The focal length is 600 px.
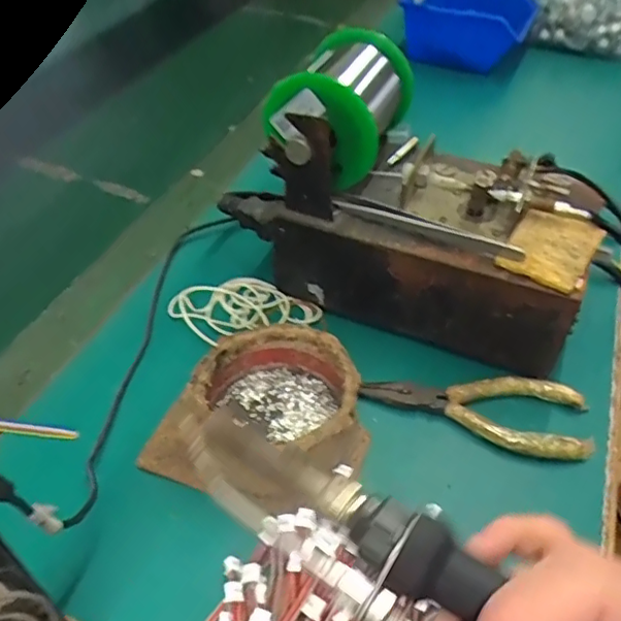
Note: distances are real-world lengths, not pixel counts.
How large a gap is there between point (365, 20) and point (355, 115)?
2.166ft

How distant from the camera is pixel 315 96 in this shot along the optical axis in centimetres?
32.3

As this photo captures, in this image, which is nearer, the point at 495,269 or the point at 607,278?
the point at 495,269

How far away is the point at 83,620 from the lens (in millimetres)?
259

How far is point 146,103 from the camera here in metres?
0.948

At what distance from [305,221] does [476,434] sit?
0.504 feet

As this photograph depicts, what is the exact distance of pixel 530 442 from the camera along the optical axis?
0.314m

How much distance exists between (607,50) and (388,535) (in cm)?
76.5

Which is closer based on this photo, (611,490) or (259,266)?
(611,490)

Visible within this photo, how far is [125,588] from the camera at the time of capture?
27.5 centimetres

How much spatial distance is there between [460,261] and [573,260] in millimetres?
59

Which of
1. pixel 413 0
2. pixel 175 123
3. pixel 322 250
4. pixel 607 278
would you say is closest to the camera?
pixel 322 250

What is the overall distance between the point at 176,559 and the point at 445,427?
0.510 ft

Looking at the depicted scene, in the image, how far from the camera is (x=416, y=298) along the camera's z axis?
1.157 ft

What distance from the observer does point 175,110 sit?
0.925 m

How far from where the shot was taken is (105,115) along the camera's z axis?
98.0 centimetres

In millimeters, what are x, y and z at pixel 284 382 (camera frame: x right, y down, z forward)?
(-15, 41, 346)

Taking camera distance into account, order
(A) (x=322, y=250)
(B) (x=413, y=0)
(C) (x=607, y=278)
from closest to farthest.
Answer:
(A) (x=322, y=250)
(C) (x=607, y=278)
(B) (x=413, y=0)

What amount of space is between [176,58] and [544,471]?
0.796 meters

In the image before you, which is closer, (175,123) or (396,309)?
(396,309)

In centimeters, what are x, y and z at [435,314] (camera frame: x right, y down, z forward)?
(7.4, 0.2, 35.3)

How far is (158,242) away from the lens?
0.441m

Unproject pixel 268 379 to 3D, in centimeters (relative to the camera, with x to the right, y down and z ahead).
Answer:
(-2.4, 4.0, 34.9)
